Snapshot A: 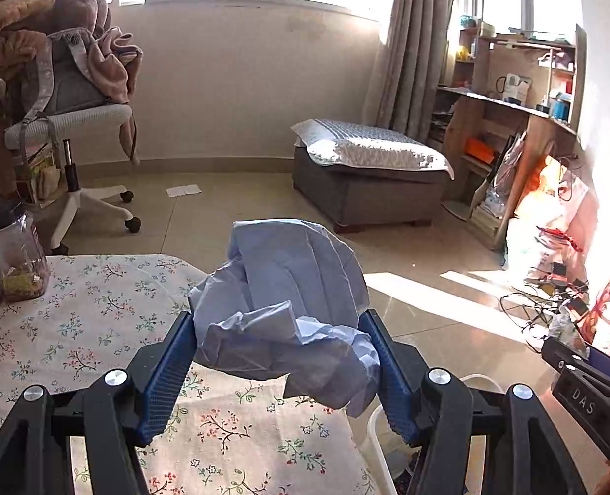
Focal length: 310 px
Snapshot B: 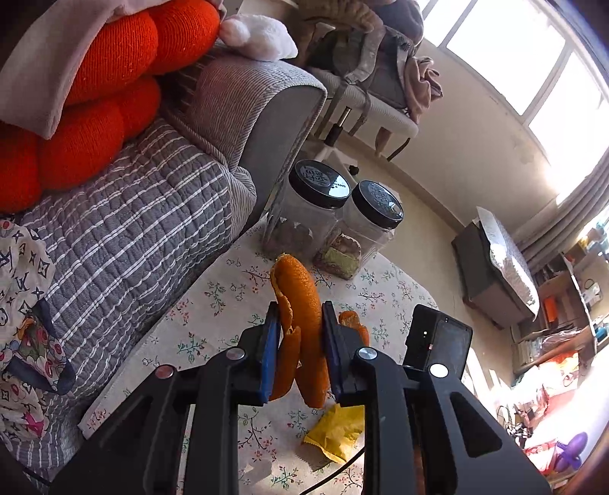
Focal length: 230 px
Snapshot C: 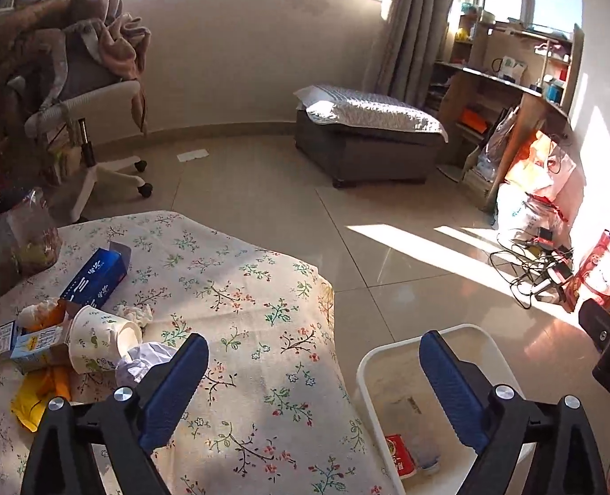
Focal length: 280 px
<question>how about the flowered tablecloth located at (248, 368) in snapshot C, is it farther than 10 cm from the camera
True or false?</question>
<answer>True.</answer>
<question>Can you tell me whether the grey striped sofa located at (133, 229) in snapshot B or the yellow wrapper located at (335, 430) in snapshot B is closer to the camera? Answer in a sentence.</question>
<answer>Of the grey striped sofa located at (133, 229) in snapshot B and the yellow wrapper located at (335, 430) in snapshot B, the lower depth value goes to the grey striped sofa.</answer>
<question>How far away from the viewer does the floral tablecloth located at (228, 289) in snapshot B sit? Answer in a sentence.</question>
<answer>Measured from the camera, the floral tablecloth located at (228, 289) in snapshot B is 33 cm away.</answer>
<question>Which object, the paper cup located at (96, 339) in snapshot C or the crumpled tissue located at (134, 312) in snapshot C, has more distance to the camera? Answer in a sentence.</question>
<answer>Between the paper cup located at (96, 339) in snapshot C and the crumpled tissue located at (134, 312) in snapshot C, the more distant from the lens is the crumpled tissue.</answer>
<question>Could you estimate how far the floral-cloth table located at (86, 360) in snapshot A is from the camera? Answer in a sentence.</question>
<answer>Along the camera's viewing axis, the floral-cloth table located at (86, 360) in snapshot A is 30 cm out.</answer>
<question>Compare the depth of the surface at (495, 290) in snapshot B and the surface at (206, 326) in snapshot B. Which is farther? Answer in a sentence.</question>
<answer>Of the two, the surface at (495, 290) in snapshot B and the surface at (206, 326) in snapshot B, the farther is the surface at (495, 290) in snapshot B.</answer>
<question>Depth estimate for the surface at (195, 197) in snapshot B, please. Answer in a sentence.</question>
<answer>The camera sees the surface at (195, 197) in snapshot B at a depth of 25 cm.</answer>
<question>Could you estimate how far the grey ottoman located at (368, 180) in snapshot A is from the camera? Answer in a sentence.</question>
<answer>The grey ottoman located at (368, 180) in snapshot A appears at a camera distance of 114 cm.</answer>
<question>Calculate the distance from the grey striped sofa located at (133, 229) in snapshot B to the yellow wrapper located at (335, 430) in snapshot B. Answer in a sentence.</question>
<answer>From the grey striped sofa located at (133, 229) in snapshot B to the yellow wrapper located at (335, 430) in snapshot B it is 35 cm.</answer>
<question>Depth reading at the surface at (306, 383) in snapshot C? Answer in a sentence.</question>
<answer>The picture puts the surface at (306, 383) in snapshot C at a depth of 25 cm.</answer>
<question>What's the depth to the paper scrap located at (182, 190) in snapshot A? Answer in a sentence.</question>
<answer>In camera coordinates, the paper scrap located at (182, 190) in snapshot A has a depth of 145 cm.</answer>
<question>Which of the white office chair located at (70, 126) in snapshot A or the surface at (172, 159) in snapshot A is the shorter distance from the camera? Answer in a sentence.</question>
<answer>The nearer to the camera, of the white office chair located at (70, 126) in snapshot A and the surface at (172, 159) in snapshot A, is the white office chair located at (70, 126) in snapshot A.</answer>
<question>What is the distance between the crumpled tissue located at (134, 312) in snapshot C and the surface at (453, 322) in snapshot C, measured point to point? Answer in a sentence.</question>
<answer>Taking depth into account, the crumpled tissue located at (134, 312) in snapshot C and the surface at (453, 322) in snapshot C are 73 cm apart.</answer>
